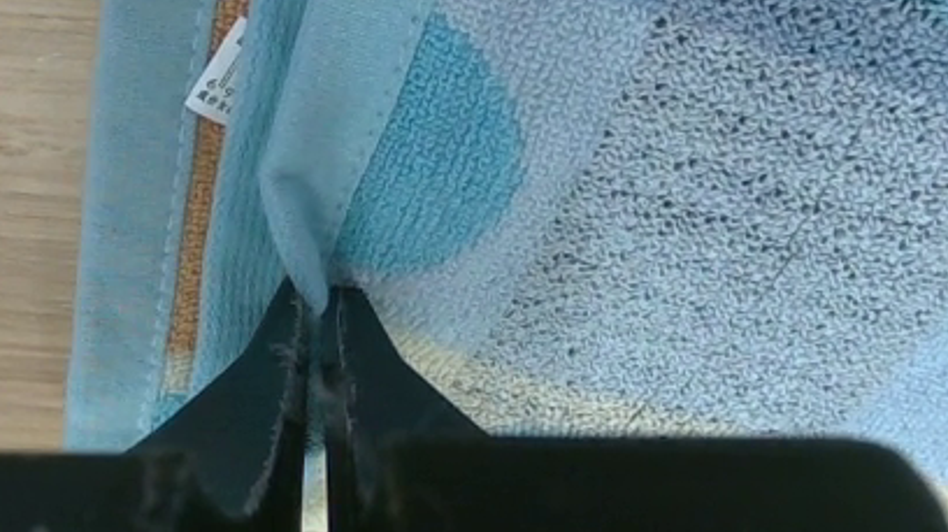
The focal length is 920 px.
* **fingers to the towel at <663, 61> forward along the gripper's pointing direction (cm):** 1.2
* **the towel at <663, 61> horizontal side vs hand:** right
